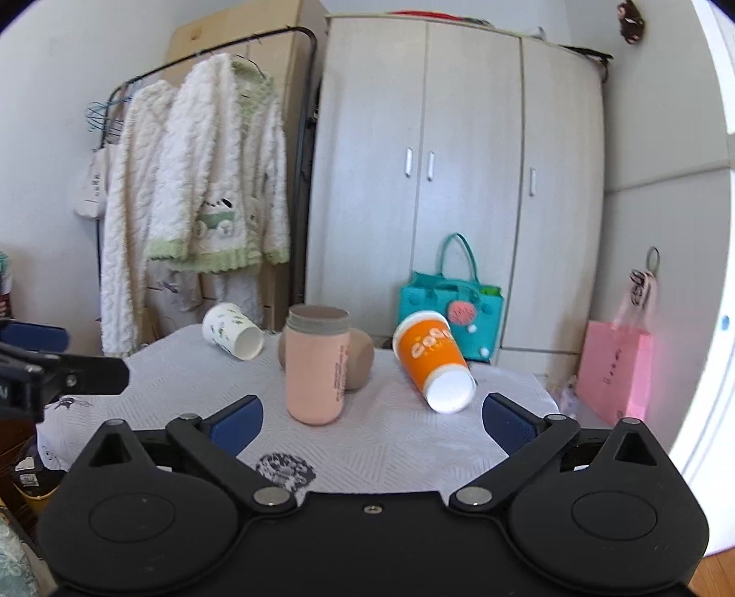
**How wide is the orange paper cup at (425, 347) from the gripper's point of view in meters?**
0.071

**From where this photo was taken, how far away is the teal bag at (471, 305) in meters?**
0.919

**Give me the depth of the orange paper cup at (425, 347). Measure in meters.**
0.419

**Calculate the distance from the orange paper cup at (425, 347) to the teal bag at (471, 305). Measure in meters.**
0.548

